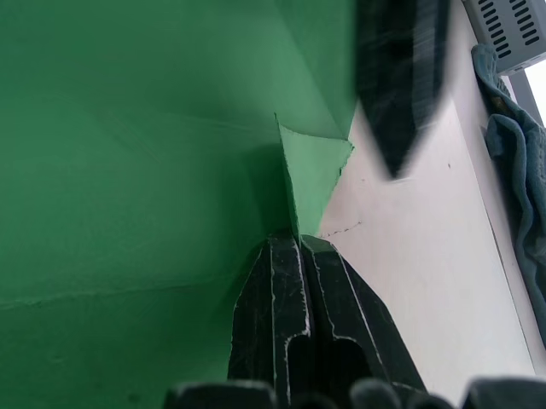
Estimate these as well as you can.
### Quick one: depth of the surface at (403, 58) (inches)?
Around 3 in.

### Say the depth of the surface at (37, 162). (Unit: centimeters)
Its depth is about 8 cm.

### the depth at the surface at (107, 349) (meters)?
It's roughly 0.08 m from the lens.

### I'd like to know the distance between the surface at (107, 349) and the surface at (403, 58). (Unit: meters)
Best guess: 0.10 m.

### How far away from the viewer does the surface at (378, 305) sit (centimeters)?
Maybe 7 cm.

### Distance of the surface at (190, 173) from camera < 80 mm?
no

